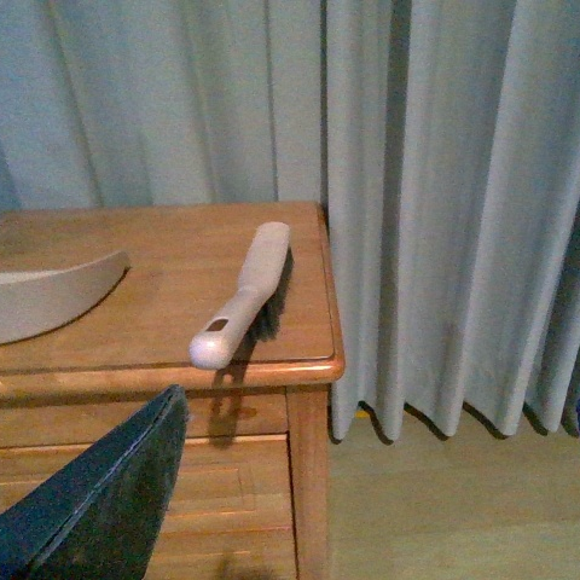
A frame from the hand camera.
<question>Robot, how far forward along the approach axis is the light wooden nightstand from your fingertips?</question>
<answer>9.8 inches</answer>
<question>You're trying to reach the brush. Move left or right?</question>
<answer>left</answer>
<question>Along the gripper's forward direction, how far do the fingertips have left to the brush?</question>
<answer>8.9 inches</answer>
